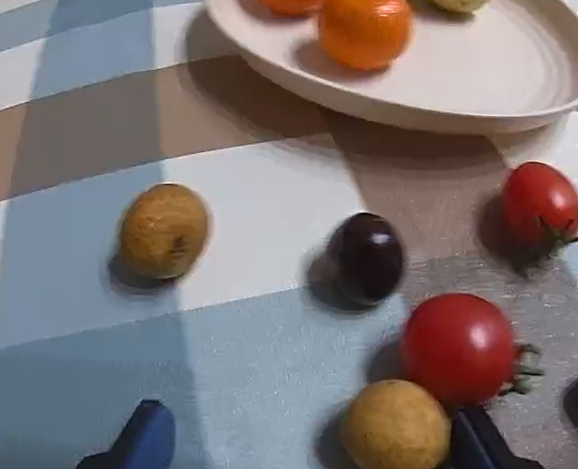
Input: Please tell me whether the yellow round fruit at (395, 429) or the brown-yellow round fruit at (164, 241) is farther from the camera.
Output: The brown-yellow round fruit.
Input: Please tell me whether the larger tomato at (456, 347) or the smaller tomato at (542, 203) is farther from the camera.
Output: The smaller tomato.
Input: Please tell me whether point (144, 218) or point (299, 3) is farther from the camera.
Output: Point (299, 3).
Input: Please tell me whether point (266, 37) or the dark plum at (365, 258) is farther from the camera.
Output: Point (266, 37).
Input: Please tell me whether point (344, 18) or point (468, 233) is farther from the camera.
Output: Point (344, 18).
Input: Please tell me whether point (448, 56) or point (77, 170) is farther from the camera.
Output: Point (448, 56).
